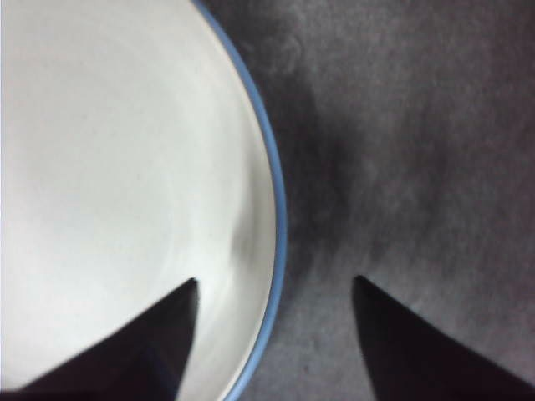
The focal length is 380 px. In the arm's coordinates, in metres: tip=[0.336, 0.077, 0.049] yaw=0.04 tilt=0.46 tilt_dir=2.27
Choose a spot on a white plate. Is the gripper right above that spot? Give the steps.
White plate: at (140, 173)
Going straight down, the gripper lands at: (278, 288)
Gap right in the picture: about -0.062 m
Gap up in the picture: about 0.038 m
Picture right, in the arm's axes = (cos(yaw), sin(yaw)) = (cos(0.04), sin(0.04)) = (0.999, 0.040)
Picture up, in the arm's axes = (-sin(yaw), cos(yaw)) = (-0.040, 0.999)
Move = gap right * picture right + gap up * picture up = -0.062 * (0.999, 0.040) + 0.038 * (-0.040, 0.999) = (-0.063, 0.035) m
Target = tip + move = (0.336, 0.077) + (-0.063, 0.035) = (0.273, 0.112) m
Distance to move = sqrt((-0.063)^2 + 0.035^2) = 0.072 m
Lined up (within 0.02 m)? 0.072 >= 0.02, so no
